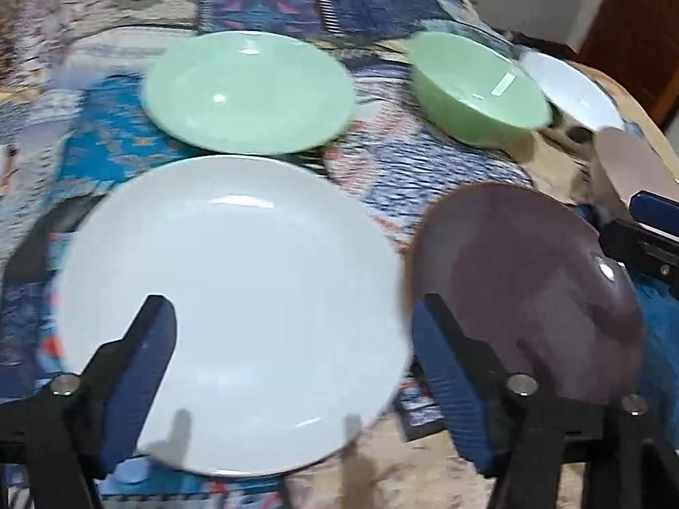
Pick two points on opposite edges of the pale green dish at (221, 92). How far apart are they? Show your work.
Real span ≈ 18.2 cm
Opposite edges: (143, 87), (355, 98)
Span in the image = sqrt((355 - 143)^2 + (98 - 87)^2) = 212 px
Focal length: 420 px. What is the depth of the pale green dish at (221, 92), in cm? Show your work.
Distance = focal length * real span / span in the image = 420 * 18.2 / 212 = 36.1 cm
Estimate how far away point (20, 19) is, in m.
0.653
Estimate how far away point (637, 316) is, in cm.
20.8
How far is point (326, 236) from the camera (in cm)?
25.3
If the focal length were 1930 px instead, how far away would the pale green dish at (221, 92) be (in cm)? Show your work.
Distance = focal length * real span / span in the image = 1930 * 18.2 / 212 = 165.7 cm
